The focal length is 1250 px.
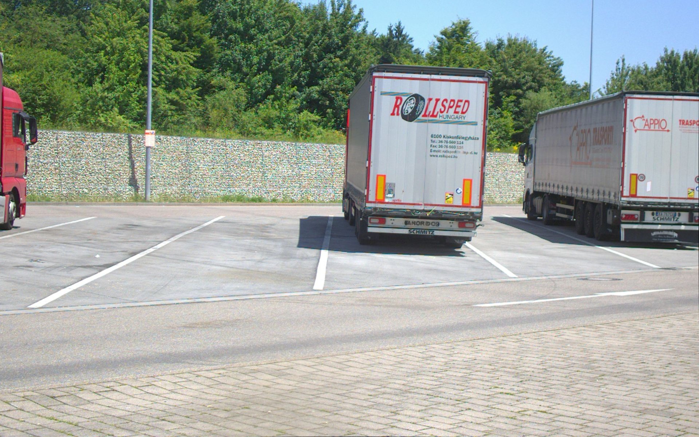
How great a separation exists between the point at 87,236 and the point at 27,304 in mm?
11931

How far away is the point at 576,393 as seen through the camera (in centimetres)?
880

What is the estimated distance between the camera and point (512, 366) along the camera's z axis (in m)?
9.95

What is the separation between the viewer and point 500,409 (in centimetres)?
815

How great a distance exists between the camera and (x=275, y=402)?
26.5 ft

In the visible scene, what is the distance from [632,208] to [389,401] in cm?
2485

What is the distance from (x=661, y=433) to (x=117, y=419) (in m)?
3.25

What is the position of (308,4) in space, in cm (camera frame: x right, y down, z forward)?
(-189, -1024, 6135)

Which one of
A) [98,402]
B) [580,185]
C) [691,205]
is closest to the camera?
[98,402]

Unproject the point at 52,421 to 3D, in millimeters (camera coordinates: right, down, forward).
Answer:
(-1729, 1213, 7329)

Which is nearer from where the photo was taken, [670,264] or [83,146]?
[670,264]

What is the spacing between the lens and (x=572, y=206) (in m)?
40.8

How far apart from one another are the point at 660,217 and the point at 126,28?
2853 cm

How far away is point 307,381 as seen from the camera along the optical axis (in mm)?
8985

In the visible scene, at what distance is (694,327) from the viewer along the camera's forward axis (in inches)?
508

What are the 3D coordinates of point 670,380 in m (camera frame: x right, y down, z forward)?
(2.43, 1.24, 9.40)

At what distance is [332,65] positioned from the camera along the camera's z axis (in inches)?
2351

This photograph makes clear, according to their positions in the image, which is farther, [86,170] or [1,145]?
[86,170]

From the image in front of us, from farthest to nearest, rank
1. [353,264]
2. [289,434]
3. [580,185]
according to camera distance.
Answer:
[580,185] > [353,264] > [289,434]

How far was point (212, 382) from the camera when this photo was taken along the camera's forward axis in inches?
345

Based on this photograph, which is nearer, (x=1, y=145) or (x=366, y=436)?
(x=366, y=436)

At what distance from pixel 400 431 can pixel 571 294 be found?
463 inches

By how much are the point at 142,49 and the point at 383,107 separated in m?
25.1
